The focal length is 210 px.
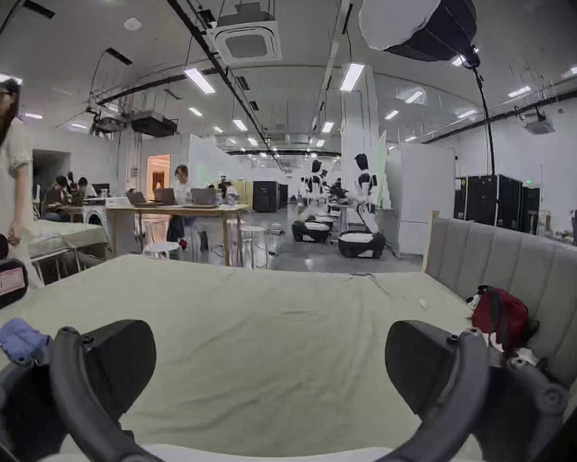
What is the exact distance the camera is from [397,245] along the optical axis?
2951mm

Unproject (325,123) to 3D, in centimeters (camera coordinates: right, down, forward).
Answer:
(131.1, -358.3, 631.4)

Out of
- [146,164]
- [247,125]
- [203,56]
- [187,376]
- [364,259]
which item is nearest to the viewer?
[187,376]

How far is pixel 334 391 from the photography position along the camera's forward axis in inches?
14.93

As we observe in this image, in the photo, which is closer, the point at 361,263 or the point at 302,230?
the point at 361,263

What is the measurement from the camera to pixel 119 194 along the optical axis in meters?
5.549

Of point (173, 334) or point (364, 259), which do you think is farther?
point (364, 259)

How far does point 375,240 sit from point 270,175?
599.2 centimetres

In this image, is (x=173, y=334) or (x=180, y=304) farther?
(x=180, y=304)

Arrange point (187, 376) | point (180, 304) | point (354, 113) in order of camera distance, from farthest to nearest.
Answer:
point (354, 113)
point (180, 304)
point (187, 376)

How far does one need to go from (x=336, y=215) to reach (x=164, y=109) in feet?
22.715

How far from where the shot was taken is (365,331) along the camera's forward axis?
613 mm

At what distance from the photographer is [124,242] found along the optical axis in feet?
7.327

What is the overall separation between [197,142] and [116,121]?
3097 millimetres

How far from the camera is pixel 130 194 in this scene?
212.4 cm

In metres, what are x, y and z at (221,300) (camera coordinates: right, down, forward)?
(-0.264, 0.282, 0.772)

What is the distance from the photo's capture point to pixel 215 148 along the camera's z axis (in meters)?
7.623

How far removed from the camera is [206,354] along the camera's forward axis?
46.9 cm

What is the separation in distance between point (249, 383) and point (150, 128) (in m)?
7.631

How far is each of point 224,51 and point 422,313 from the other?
12.730ft

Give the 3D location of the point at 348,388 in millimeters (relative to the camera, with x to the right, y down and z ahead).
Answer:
(147, 368, 384)

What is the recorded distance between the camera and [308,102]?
6728 millimetres

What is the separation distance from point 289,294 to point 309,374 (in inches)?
17.67
